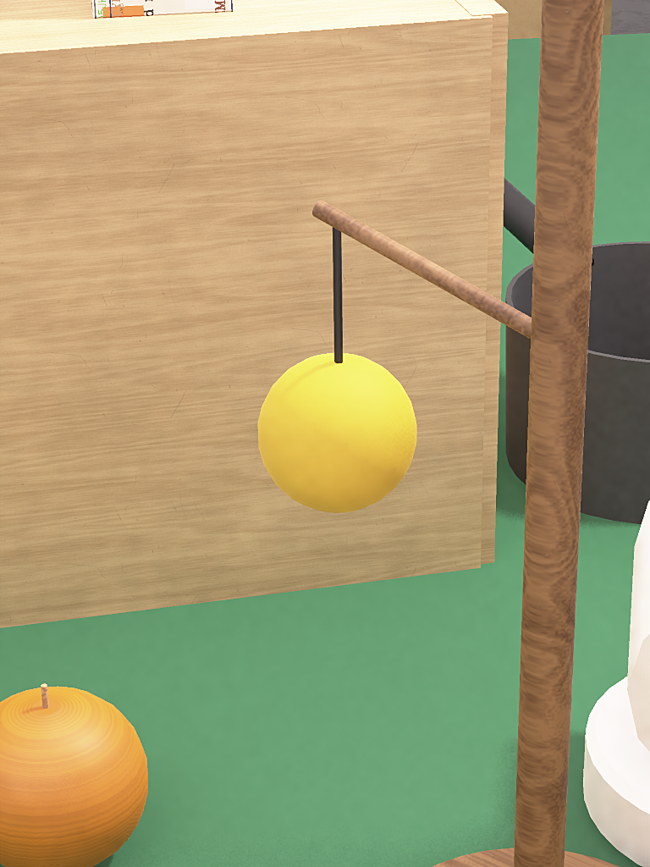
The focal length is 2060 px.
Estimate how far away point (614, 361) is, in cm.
104.9
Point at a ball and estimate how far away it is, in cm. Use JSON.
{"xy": [337, 433], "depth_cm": 70.4}
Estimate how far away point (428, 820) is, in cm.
86.3
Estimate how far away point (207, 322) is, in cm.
95.7
